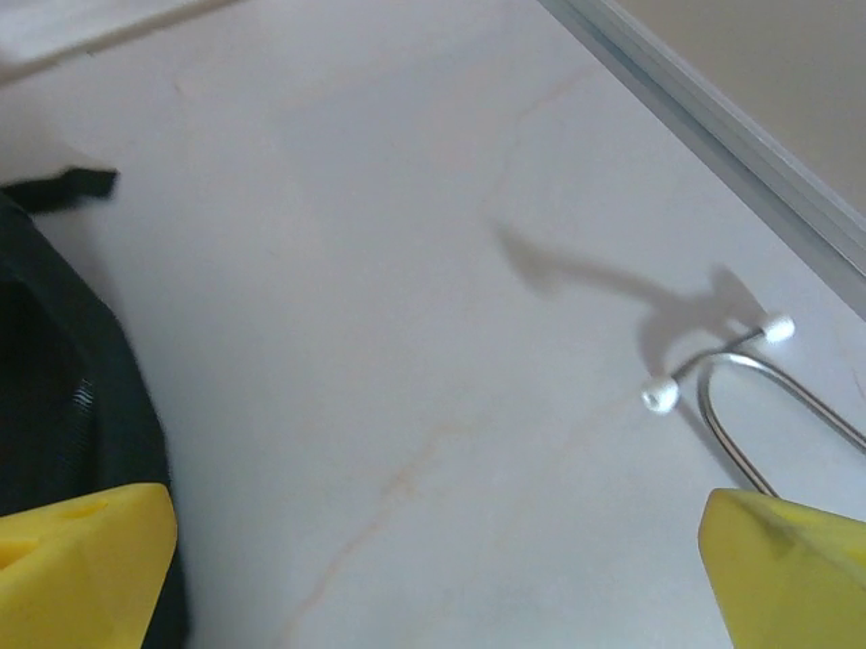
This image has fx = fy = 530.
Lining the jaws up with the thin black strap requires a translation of 22.7 cm left and 0.2 cm up.
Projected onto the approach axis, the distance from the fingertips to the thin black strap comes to 23.6 cm.
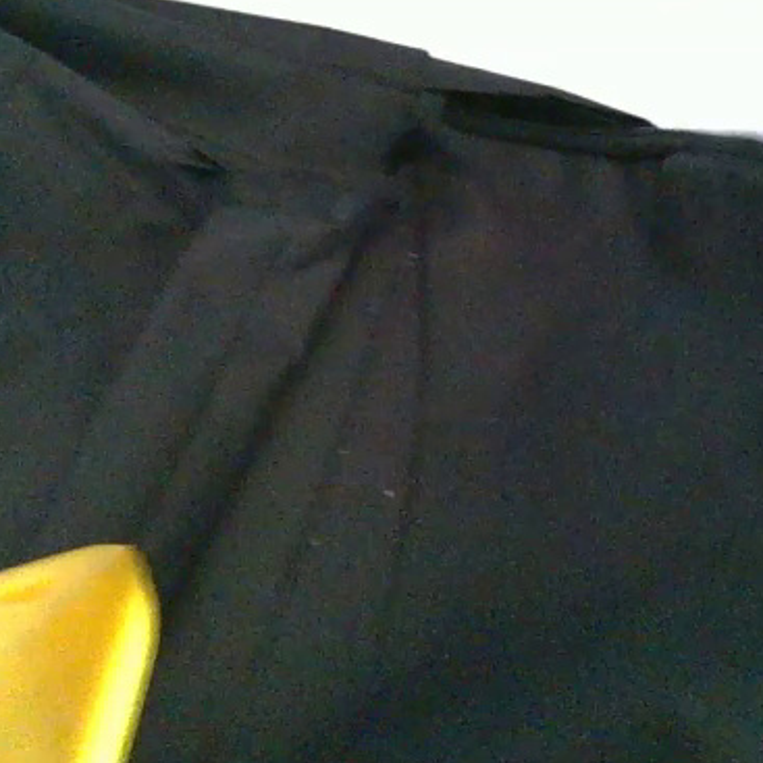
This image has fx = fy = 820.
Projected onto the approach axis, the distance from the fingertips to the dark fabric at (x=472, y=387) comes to 14.7 cm.
